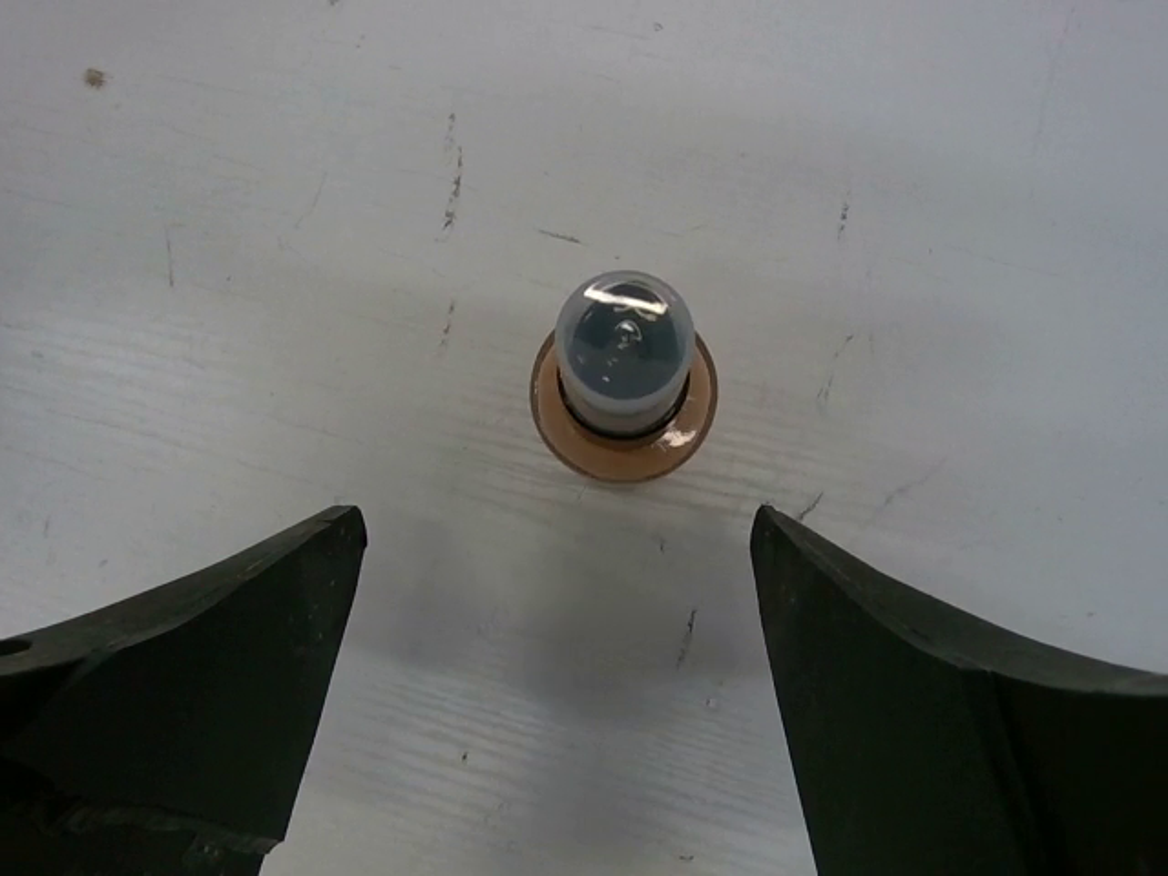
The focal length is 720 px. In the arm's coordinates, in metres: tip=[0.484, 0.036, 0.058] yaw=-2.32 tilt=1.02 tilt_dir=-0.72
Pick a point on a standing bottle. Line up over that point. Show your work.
Standing bottle: at (625, 384)
Going straight down, the gripper lands at: (567, 531)
Error right in the picture ≈ 0.013 m
Error up in the picture ≈ 0.019 m
Picture right, in the arm's axes = (cos(yaw), sin(yaw)) = (cos(-2.32), sin(-2.32)) = (-0.681, -0.732)
Picture up, in the arm's axes = (-sin(yaw), cos(yaw)) = (0.732, -0.681)
Move = error right * picture right + error up * picture up = 0.013 * (-0.681, -0.732) + 0.019 * (0.732, -0.681) = (0.005, -0.022) m
Target = tip + move = (0.484, 0.036) + (0.005, -0.022) = (0.489, 0.014) m
Length of the move = sqrt(0.005^2 + (-0.022)^2) = 0.023 m
Already lined up (within 0.02 m)? 0.023 >= 0.02, so no
